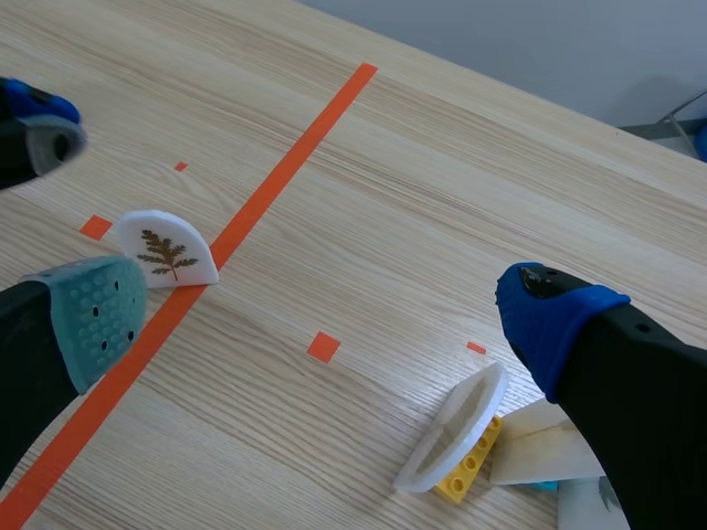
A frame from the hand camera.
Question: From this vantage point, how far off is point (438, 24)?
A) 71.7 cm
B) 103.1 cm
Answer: B

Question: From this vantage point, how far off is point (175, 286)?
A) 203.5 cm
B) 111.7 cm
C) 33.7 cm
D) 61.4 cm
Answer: C

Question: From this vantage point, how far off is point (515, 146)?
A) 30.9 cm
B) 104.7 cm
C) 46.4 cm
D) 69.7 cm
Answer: C

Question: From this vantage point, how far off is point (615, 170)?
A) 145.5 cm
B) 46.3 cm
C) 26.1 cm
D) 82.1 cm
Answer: B

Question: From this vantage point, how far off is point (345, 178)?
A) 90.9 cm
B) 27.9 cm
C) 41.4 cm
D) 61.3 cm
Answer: C

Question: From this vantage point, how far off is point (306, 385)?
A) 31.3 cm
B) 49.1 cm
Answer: A

